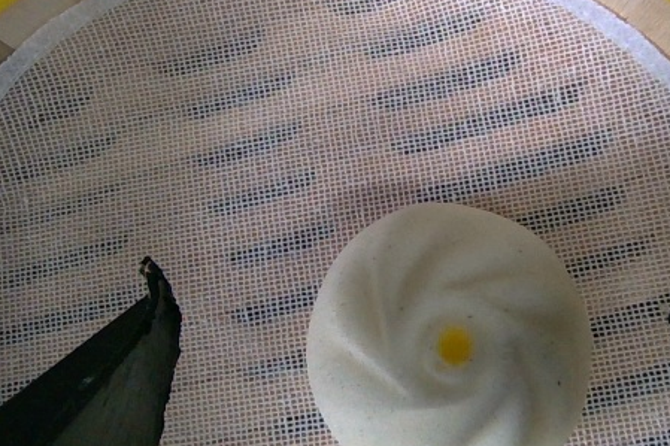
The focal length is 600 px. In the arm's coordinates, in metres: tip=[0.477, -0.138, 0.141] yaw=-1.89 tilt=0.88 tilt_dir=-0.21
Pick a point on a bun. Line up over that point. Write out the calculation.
Bun: at (445, 372)
Going straight down, the gripper lands at: (418, 310)
Gap right in the picture ≈ 0.004 m
Gap up in the picture ≈ -0.010 m
Picture right, in the arm's axes = (cos(yaw), sin(yaw)) = (cos(-1.89), sin(-1.89)) = (-0.314, -0.949)
Picture up, in the arm's axes = (-sin(yaw), cos(yaw)) = (0.949, -0.314)
Move = gap right × picture right + gap up × picture up = 0.004 × (-0.314, -0.949) + (-0.010) × (0.949, -0.314) = (-0.011, -0.001) m
Target = tip + move = (0.477, -0.138) + (-0.011, -0.001) = (0.466, -0.139) m
Length of the move = √((-0.011)² + (-0.001)²) = 0.011 m
Lined up before moving (within 0.02 m)? 0.011 < 0.02, so yes
